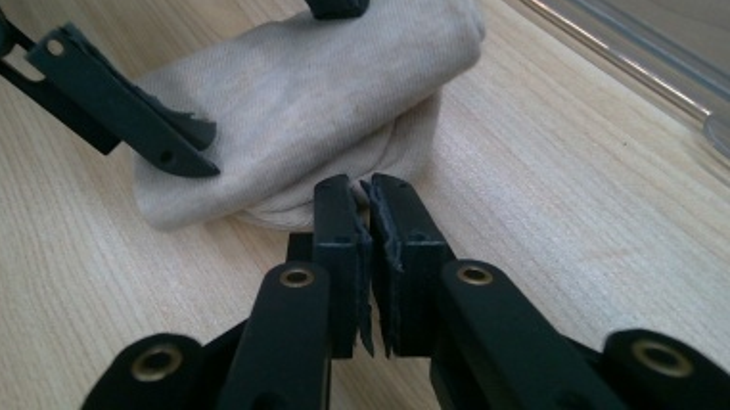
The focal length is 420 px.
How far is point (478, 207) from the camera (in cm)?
11.2
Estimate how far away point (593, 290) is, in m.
0.101
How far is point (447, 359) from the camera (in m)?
0.062
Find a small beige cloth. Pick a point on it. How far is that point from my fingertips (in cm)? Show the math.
Where the fingertips would meet: pixel (356, 204), depth ≈ 11.2 cm
Small beige cloth: pixel (313, 89), depth ≈ 9.4 cm
Forward = object depth - fingertip depth = 9.4 - 11.2 = -1.8 cm
Right of the fingertips ≈ -1.1 cm
Down from the fingertips ≈ -2.7 cm
Total distance = √(forward² + right² + down²) = √((-1.8)² + (-1.1)² + (-2.7)²) = 3.4 cm
